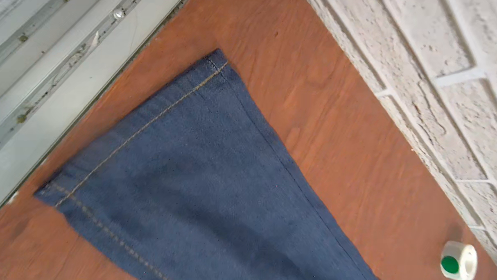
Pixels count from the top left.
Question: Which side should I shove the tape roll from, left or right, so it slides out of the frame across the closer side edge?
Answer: left

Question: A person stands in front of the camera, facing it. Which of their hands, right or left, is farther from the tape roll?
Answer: right

